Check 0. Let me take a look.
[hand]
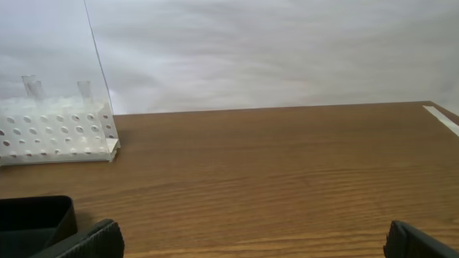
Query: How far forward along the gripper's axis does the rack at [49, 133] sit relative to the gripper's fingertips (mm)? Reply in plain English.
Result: I'd say 291 mm.
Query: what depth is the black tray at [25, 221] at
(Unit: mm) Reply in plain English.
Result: Close to 315 mm.
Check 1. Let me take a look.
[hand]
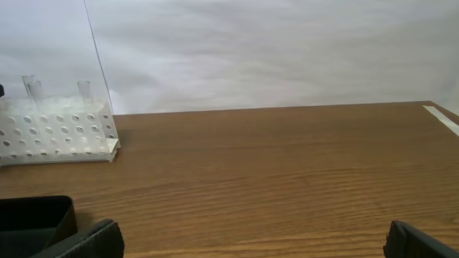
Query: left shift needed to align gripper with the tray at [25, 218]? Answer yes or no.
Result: yes
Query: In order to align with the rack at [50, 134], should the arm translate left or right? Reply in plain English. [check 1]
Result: Left!
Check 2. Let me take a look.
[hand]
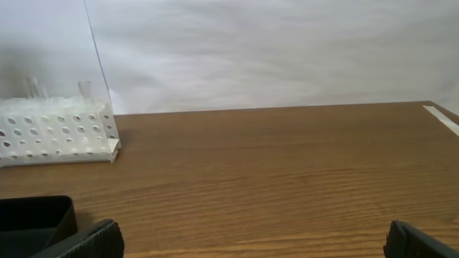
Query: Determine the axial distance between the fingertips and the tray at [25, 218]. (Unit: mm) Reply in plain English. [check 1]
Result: About 162 mm along the axis.
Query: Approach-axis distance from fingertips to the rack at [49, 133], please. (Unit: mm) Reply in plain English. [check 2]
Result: I'd say 292 mm.
